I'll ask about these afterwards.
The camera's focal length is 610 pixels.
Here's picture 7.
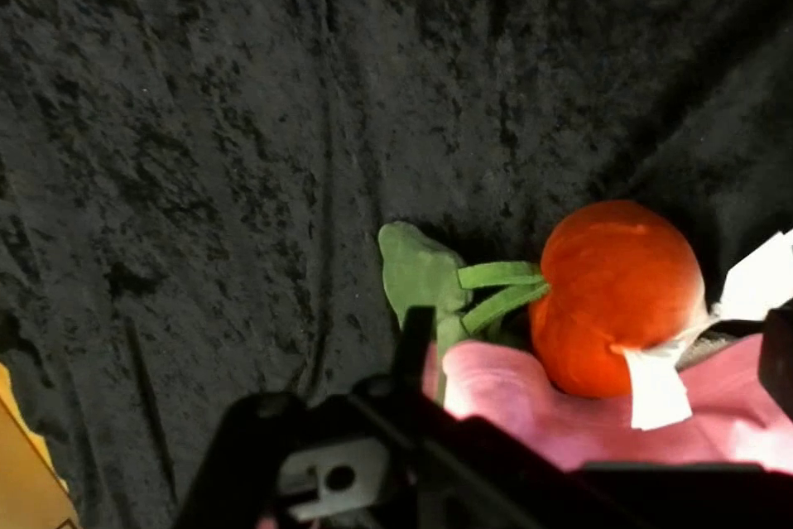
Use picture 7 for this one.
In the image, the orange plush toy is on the right.
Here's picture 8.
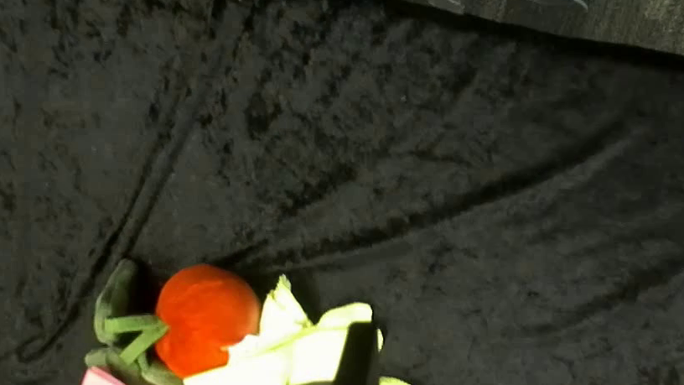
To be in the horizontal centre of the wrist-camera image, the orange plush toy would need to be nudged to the right.
